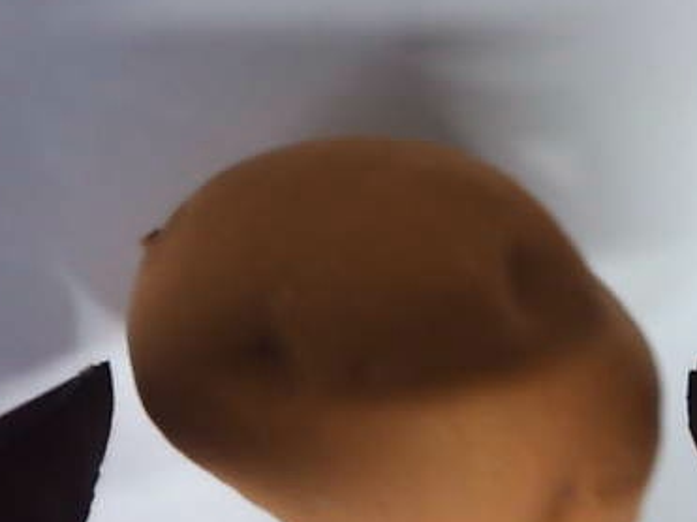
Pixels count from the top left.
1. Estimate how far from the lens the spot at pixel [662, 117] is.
0.185 meters.
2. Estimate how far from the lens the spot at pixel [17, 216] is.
0.151 meters.
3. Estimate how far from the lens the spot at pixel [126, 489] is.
0.111 meters.
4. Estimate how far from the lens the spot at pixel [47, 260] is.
0.154 meters.
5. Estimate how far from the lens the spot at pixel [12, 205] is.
0.150 meters.
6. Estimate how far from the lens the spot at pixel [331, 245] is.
0.111 meters.
